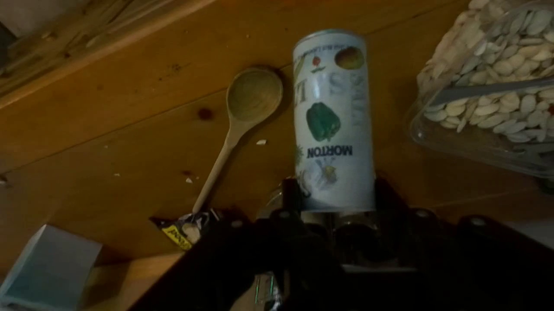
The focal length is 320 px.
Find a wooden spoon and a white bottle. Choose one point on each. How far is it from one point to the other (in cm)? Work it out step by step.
Wooden spoon: pixel (247, 108), depth ≈ 33.9 cm
White bottle: pixel (333, 117), depth ≈ 15.0 cm
Gap across the image ≈ 6.8 cm
Depth gap = 33.9 − 15.0 = 18.9 cm
Distance = √(gap across the image² + depth gap²) = √(6.8² + 18.9²) = 20.1 cm
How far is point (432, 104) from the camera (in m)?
0.279
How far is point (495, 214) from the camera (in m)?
0.480
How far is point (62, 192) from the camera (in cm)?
50.1
